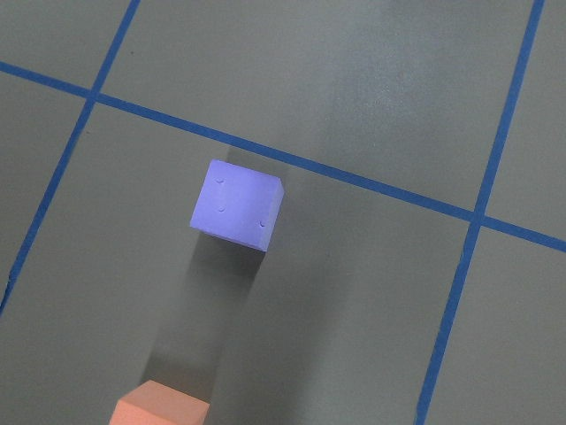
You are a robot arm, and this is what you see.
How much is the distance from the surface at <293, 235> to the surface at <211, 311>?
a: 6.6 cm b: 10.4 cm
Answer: b
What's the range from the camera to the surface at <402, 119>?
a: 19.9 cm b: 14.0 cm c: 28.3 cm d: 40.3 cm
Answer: d
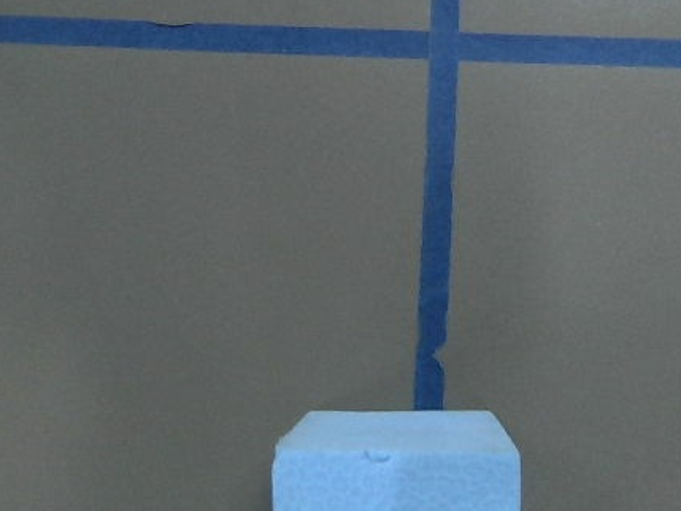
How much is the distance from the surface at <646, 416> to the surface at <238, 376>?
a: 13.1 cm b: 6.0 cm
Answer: a
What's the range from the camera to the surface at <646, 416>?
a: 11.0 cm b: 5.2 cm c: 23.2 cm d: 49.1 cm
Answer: c
